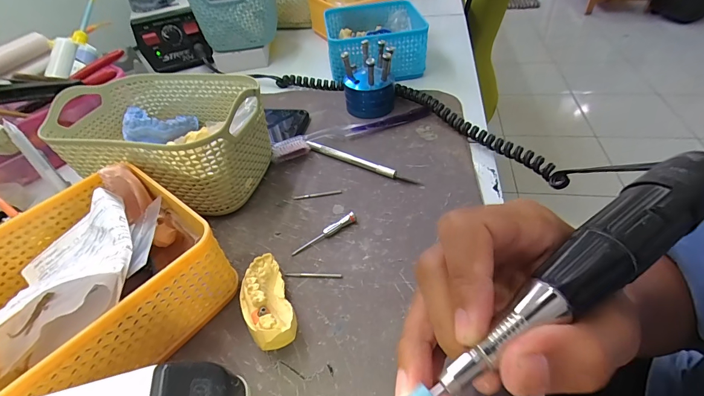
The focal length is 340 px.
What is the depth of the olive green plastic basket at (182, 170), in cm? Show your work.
Edges: (38, 135), (269, 136)
Actual size across the line of sight ≈ 21.5 cm
Size in pixels = √((269 - 38)² + (136 - 135)²) = 231 px
Depth = focal length × actual size / size in pixels = 340 × 21.5 / 231 = 31.6 cm
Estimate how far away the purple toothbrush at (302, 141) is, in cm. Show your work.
Edges: (271, 154), (424, 107)
Actual size across the line of sight ≈ 17.6 cm
Size in pixels = √((424 - 271)² + (154 - 107)²) = 160 px
Depth = focal length × actual size / size in pixels = 340 × 17.6 / 160 = 37.4 cm
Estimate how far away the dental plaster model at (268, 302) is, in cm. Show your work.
Edges: (253, 259), (283, 347)
Actual size across the line of sight ≈ 6.1 cm
Size in pixels = √((283 - 253)² + (347 - 259)²) = 93 px
Depth = focal length × actual size / size in pixels = 340 × 6.1 / 93 = 22.3 cm
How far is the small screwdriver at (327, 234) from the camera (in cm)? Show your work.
Edges: (291, 256), (355, 215)
Actual size across the line of sight ≈ 6.1 cm
Size in pixels = √((355 - 291)² + (256 - 215)²) = 76 px
Depth = focal length × actual size / size in pixels = 340 × 6.1 / 76 = 27.3 cm
